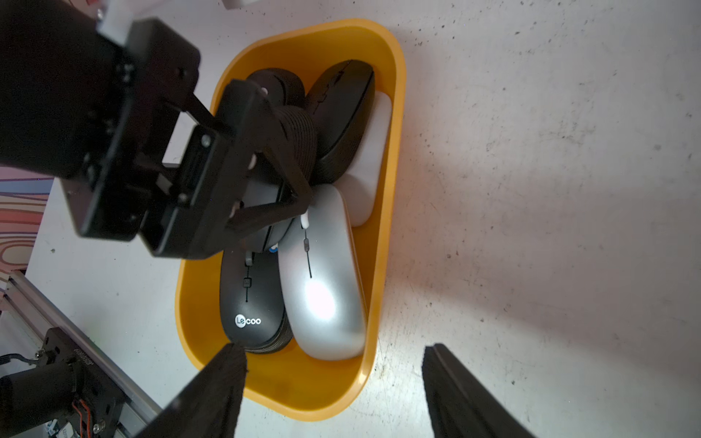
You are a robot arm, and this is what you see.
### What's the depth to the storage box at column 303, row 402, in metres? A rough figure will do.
roughly 0.16 m

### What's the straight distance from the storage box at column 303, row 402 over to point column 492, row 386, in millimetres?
roughly 127 mm

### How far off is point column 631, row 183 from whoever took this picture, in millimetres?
roughly 155 mm

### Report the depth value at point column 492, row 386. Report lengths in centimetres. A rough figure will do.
roughly 17 cm

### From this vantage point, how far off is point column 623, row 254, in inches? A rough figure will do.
roughly 6 in

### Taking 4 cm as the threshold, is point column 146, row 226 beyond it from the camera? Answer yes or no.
yes

